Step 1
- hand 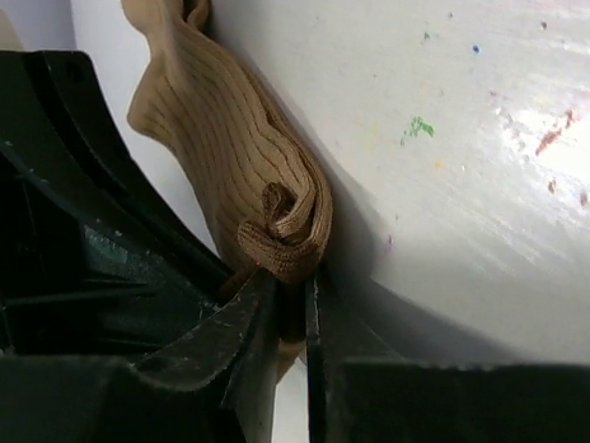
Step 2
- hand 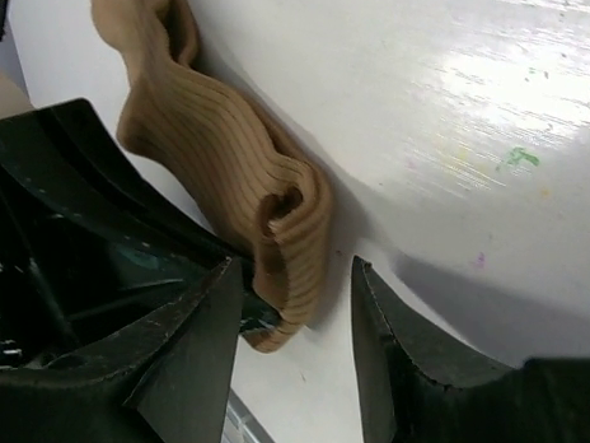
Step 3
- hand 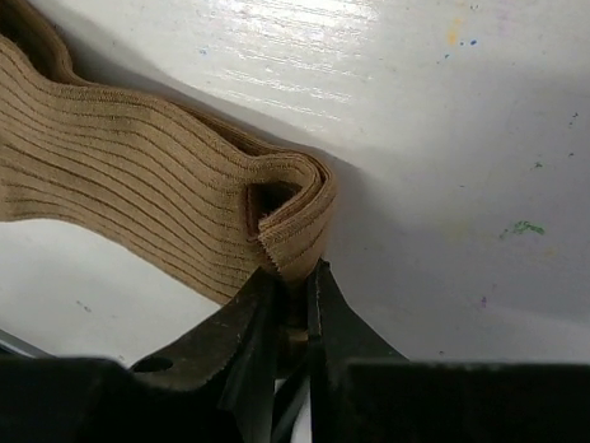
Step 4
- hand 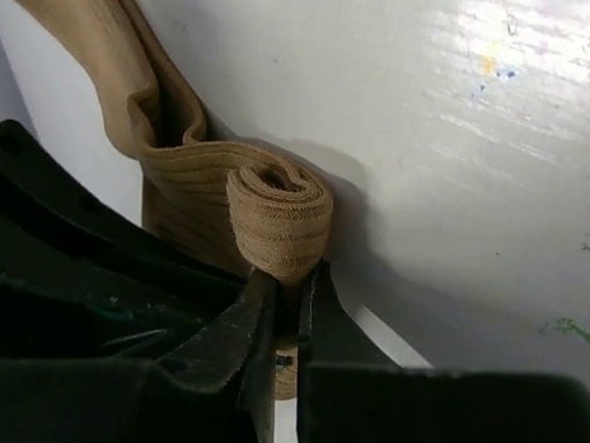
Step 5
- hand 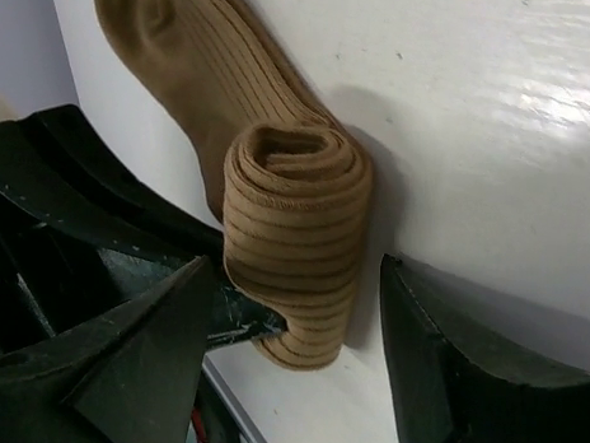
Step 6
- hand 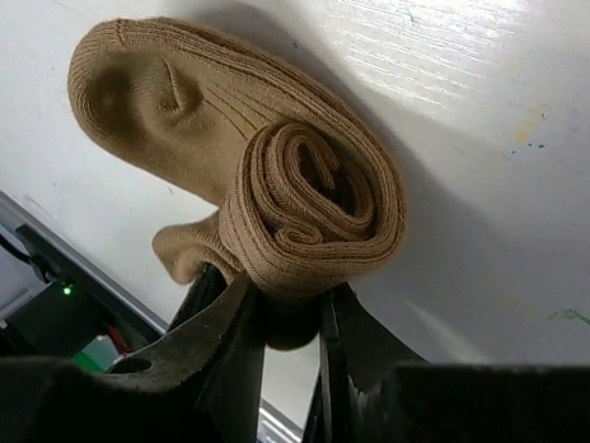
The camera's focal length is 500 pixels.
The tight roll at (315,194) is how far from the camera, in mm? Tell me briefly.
I'd say 121 millimetres.
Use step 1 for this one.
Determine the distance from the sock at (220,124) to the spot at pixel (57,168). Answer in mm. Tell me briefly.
Around 53 millimetres, point to point.
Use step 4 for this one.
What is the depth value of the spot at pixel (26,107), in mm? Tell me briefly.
Around 569 millimetres.
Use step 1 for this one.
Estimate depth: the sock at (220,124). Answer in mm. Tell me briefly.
The depth is 172 millimetres.
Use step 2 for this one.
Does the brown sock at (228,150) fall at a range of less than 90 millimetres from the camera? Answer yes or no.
no
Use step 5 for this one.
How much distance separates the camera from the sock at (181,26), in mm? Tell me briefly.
198 millimetres from the camera.
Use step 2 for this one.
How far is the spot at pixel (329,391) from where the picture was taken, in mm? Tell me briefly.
Around 212 millimetres.
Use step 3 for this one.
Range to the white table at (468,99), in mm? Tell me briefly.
About 107 millimetres.
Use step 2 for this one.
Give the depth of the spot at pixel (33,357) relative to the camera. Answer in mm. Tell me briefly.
192 millimetres from the camera.
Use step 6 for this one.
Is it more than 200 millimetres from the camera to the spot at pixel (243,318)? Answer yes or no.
no
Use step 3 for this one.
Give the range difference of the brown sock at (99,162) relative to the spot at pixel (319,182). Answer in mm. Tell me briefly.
Just about 32 millimetres.
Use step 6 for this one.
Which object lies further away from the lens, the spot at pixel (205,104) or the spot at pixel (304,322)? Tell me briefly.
The spot at pixel (205,104) lies farther out.
